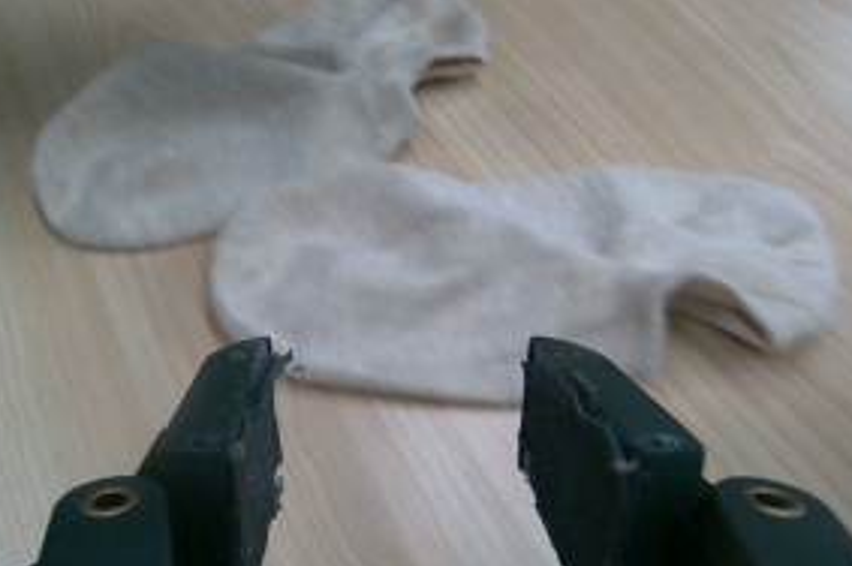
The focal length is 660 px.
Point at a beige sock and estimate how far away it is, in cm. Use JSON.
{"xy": [398, 269], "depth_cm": 20.4}
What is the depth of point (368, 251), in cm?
20.8
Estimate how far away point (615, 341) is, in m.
0.189
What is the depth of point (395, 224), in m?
0.213
